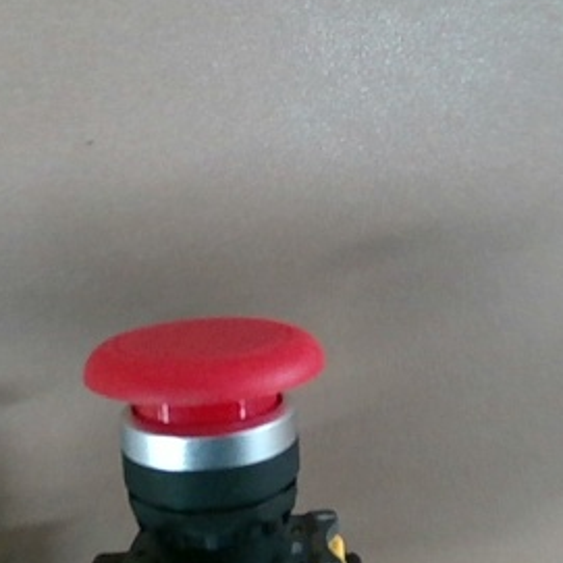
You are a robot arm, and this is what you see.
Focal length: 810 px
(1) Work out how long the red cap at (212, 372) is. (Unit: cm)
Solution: 3.9 centimeters or so.
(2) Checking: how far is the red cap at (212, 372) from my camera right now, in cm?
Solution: Around 12.7 centimeters.
